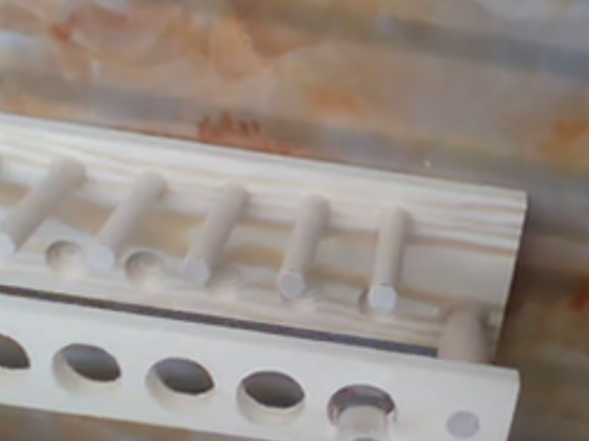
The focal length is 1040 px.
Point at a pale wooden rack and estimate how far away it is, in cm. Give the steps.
Location: (193, 300)
Opposite edges: (123, 419), (163, 139)
Apparent span = sqrt((163 - 123)^2 + (419 - 139)^2) = 283 px
Actual span ≈ 10.1 cm
Distance from the camera = focal length * actual span / apparent span = 1040 * 10.1 / 283 = 37.1 cm
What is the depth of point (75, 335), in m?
0.323
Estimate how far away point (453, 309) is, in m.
0.389
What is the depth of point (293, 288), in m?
0.317
